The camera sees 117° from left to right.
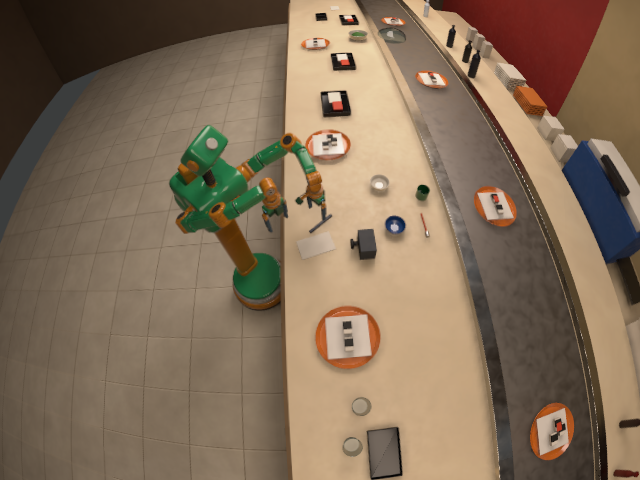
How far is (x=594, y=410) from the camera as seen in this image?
882 millimetres

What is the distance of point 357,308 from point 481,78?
2.199 meters

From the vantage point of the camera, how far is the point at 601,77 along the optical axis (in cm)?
158.2

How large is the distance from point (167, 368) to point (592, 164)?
3171mm

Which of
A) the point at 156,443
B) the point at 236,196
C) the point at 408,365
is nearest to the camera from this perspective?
the point at 408,365

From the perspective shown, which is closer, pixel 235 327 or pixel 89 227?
pixel 235 327

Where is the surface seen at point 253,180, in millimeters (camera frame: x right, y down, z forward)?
(-617, -552, 2816)

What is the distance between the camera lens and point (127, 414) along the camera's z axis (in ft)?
5.902

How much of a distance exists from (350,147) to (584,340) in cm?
161.9

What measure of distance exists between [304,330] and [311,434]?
42.3 cm

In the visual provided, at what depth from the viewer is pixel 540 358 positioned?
42.24 inches

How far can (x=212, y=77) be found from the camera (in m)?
3.873

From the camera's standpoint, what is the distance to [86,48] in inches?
168.45

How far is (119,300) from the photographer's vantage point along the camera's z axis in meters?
2.270

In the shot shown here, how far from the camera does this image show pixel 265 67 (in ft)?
12.749

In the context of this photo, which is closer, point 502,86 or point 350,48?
point 502,86

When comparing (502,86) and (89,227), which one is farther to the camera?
(89,227)

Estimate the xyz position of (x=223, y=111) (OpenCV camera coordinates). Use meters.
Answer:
(-1.157, -1.541, 3.407)

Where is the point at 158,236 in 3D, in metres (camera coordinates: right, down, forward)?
(-1.461, -0.032, 2.569)

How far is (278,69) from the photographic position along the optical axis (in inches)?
150.74

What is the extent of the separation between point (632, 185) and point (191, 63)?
557.2cm

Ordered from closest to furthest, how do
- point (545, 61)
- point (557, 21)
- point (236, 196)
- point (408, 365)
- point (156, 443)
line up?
1. point (408, 365)
2. point (236, 196)
3. point (156, 443)
4. point (557, 21)
5. point (545, 61)

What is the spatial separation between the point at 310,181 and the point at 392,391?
0.873m
